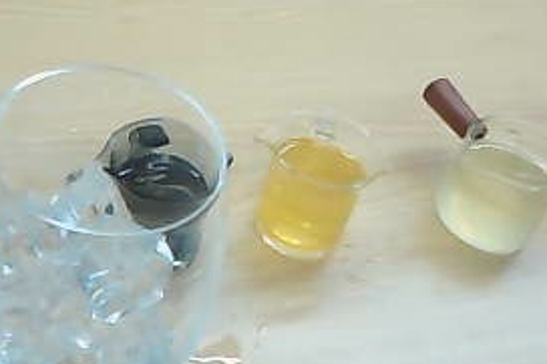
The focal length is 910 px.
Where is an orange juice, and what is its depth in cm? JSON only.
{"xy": [314, 177], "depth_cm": 47.7}
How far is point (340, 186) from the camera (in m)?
0.47
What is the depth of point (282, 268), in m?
0.49
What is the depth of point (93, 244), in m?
0.25
